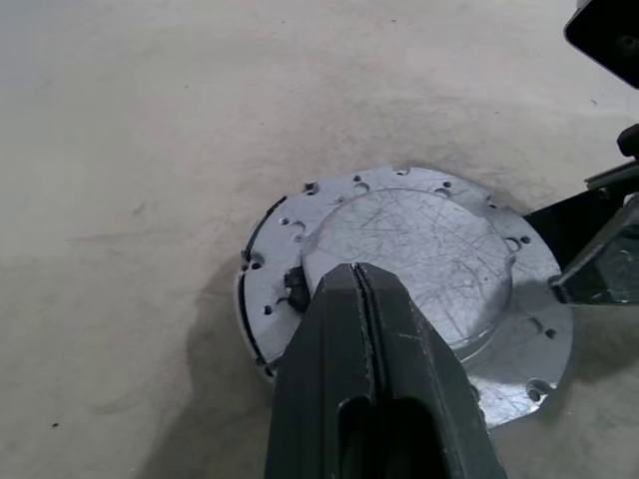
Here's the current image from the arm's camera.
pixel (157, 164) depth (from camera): 18 centimeters.
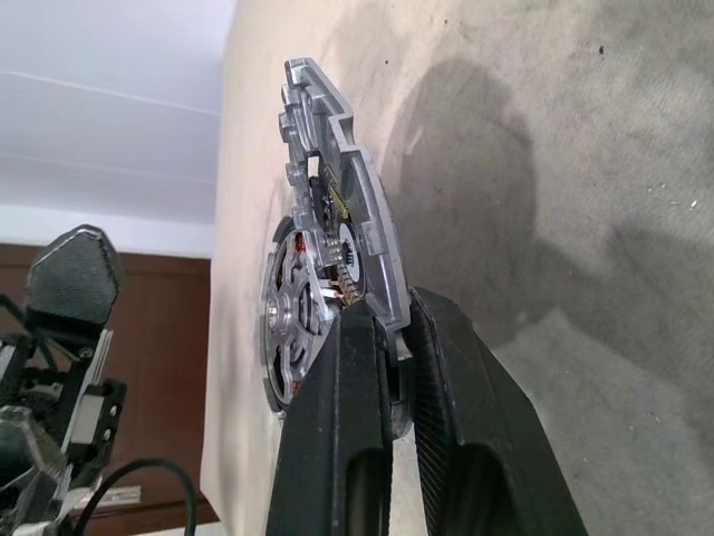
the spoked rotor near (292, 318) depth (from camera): 18 centimeters.
